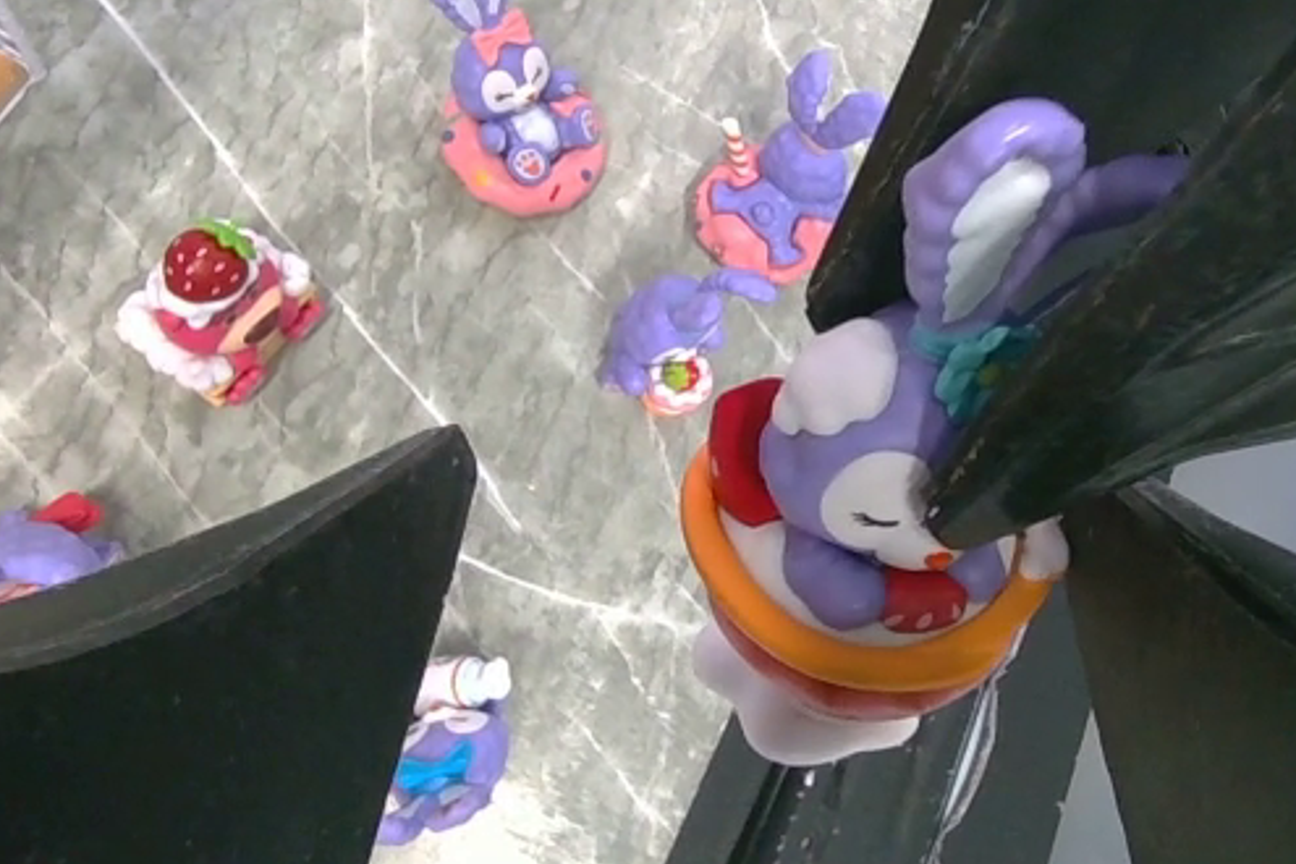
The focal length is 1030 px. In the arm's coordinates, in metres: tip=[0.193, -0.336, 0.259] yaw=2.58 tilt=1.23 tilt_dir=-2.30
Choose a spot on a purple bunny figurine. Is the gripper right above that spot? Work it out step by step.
Purple bunny figurine: pixel (849, 627)
Spot straight below the gripper: (757, 460)
Offset right in the picture ≈ 0.004 m
Offset up in the picture ≈ -0.023 m
Picture right, in the arm's axes = (cos(yaw), sin(yaw)) = (cos(2.58), sin(2.58)) = (-0.846, 0.533)
Picture up, in the arm's axes = (-sin(yaw), cos(yaw)) = (-0.533, -0.846)
Move = offset right × picture right + offset up × picture up = 0.004 × (-0.846, 0.533) + (-0.023) × (-0.533, -0.846) = (0.009, 0.022) m
New position = tip + move = (0.193, -0.336) + (0.009, 0.022) = (0.202, -0.314) m
Length of the move = √(0.009² + 0.022²) = 0.024 m
Lined up (within 0.02 m)? 0.024 ≥ 0.02, so no
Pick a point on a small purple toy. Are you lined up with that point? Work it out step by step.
Small purple toy: pixel (663, 331)
Spot straight below the gripper: (757, 460)
Offset right in the picture ≈ 0.039 m, ignoring height (the point only appears left of the landing spot because of the viewpoint)
Offset up in the picture ≈ 0.082 m
Picture right, in the arm's axes = (cos(yaw), sin(yaw)) = (cos(2.58), sin(2.58)) = (-0.846, 0.533)
Picture up, in the arm's axes = (-sin(yaw), cos(yaw)) = (-0.533, -0.846)
Move = offset right × picture right + offset up × picture up = 0.039 × (-0.846, 0.533) + 0.082 × (-0.533, -0.846) = (-0.077, -0.049) m
New position = tip + move = (0.193, -0.336) + (-0.077, -0.049) = (0.116, -0.385) m
Length of the move = √((-0.077)² + (-0.049)²) = 0.091 m
Lined up (within 0.02 m)? 0.091 ≥ 0.02, so no
